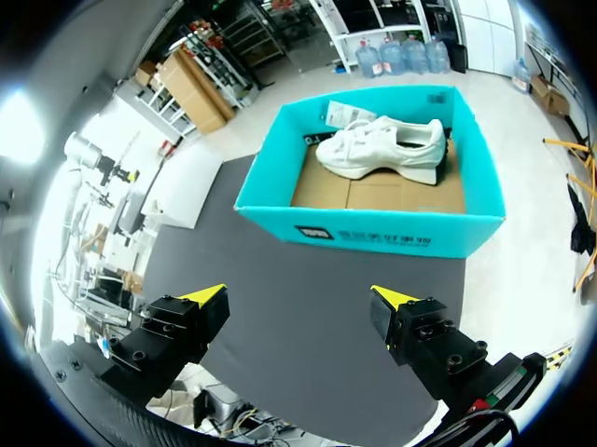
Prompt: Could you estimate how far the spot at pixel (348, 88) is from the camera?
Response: 190.4 cm

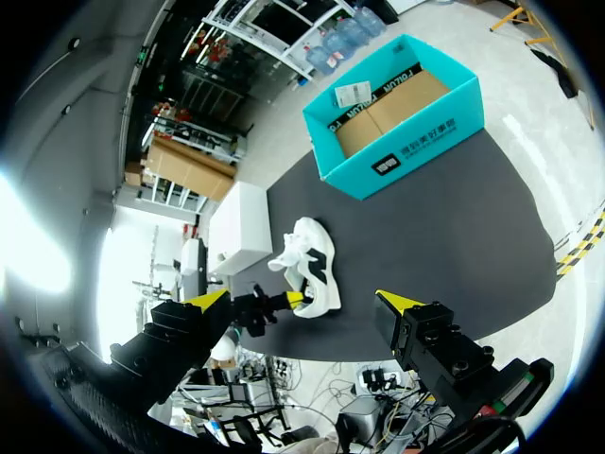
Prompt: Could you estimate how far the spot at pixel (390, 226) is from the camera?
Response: 44.0 cm

